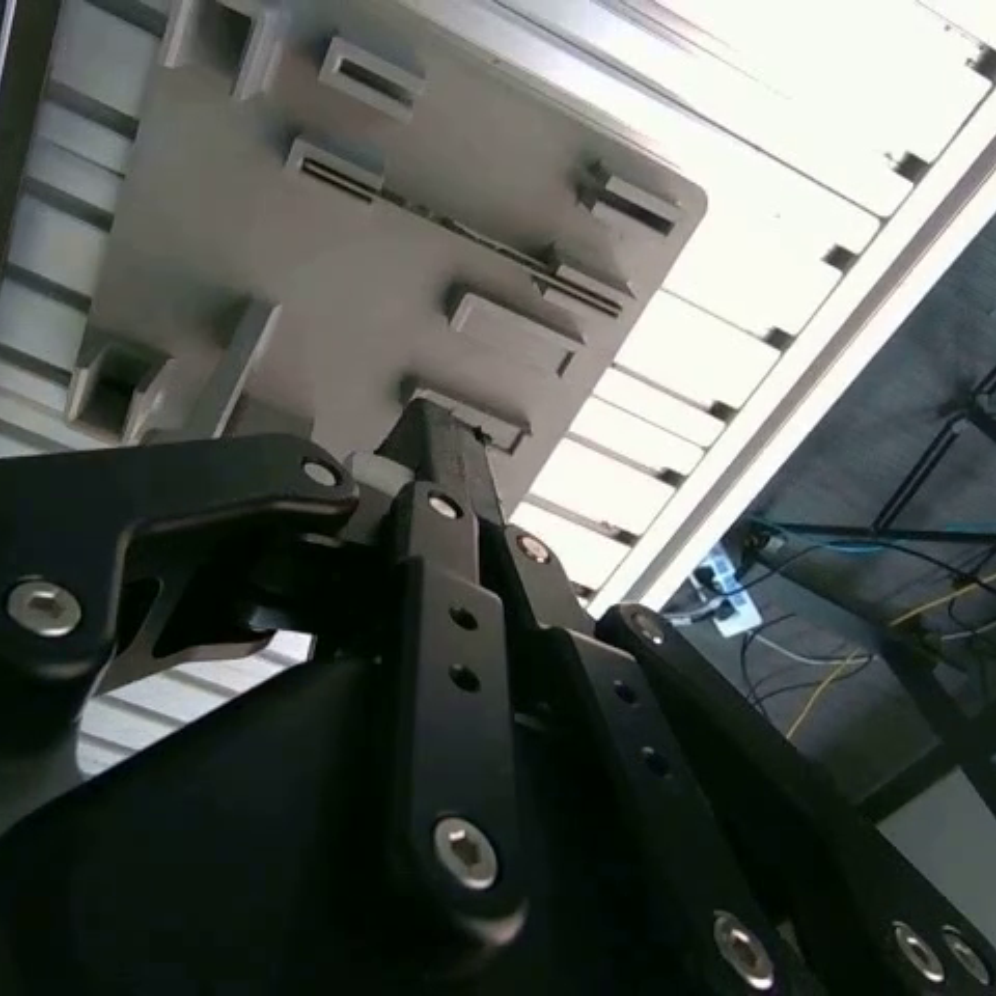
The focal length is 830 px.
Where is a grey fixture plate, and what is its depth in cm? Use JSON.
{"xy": [223, 227], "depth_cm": 33.8}
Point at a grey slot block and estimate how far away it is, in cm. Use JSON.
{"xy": [374, 81], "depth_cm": 29.3}
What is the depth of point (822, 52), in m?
0.301
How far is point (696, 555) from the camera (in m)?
0.421
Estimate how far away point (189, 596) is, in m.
0.108
